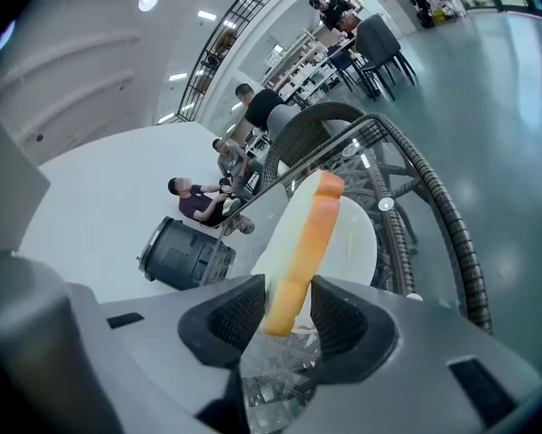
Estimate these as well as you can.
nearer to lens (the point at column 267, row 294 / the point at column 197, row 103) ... The point at column 267, row 294.
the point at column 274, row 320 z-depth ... 101 millimeters.
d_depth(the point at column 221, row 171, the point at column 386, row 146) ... 2199 millimeters.
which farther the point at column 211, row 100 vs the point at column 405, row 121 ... The point at column 211, row 100.
